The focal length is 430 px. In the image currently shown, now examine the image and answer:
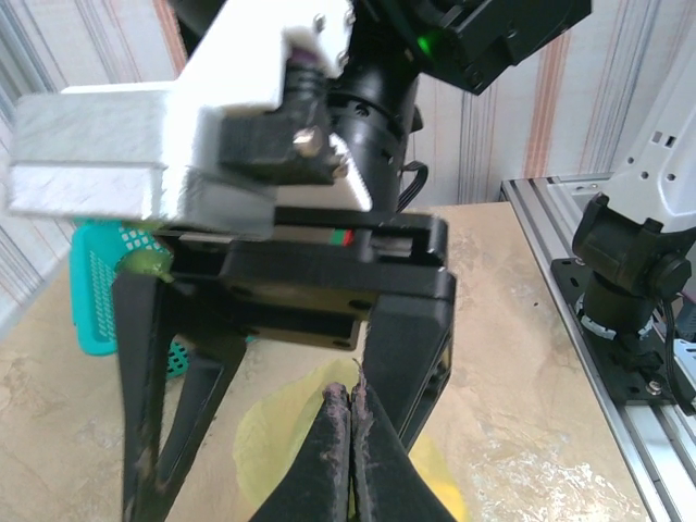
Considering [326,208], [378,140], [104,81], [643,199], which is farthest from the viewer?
[104,81]

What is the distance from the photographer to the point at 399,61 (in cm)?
17.9

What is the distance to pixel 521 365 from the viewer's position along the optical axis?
432 mm

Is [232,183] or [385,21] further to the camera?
[385,21]

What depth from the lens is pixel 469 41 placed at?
159 millimetres

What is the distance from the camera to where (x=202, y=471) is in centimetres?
38.6

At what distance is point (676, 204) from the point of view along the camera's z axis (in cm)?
32.4

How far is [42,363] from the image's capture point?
513 mm

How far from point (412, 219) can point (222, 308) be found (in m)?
0.074

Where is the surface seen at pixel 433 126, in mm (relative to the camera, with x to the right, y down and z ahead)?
(139, -204, 657)

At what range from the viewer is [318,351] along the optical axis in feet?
1.567

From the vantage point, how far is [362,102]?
16.3cm

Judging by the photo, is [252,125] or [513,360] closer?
[252,125]

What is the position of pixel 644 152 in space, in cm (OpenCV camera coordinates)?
(23.7, -8.3, 33.1)

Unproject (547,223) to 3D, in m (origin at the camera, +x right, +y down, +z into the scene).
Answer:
(0.292, -0.050, 0.604)

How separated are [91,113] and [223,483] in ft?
1.254

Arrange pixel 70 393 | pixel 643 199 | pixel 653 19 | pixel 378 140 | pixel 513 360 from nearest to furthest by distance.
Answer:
pixel 378 140, pixel 643 199, pixel 513 360, pixel 70 393, pixel 653 19

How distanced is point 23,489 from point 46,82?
22.31 inches

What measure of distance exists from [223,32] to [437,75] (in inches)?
5.18

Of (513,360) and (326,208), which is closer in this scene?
(326,208)

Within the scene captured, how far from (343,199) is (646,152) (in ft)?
1.055

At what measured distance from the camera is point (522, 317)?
18.92 inches

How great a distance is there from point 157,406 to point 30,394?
475 mm
